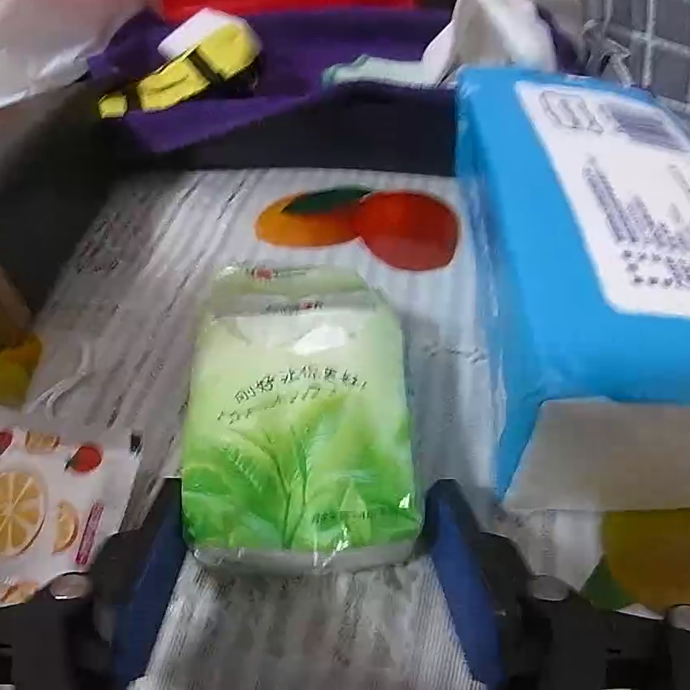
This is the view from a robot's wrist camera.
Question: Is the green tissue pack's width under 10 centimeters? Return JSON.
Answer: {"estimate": true}

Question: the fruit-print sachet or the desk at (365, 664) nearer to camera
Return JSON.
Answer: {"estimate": "desk"}

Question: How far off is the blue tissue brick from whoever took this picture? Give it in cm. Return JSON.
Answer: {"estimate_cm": 8.4}

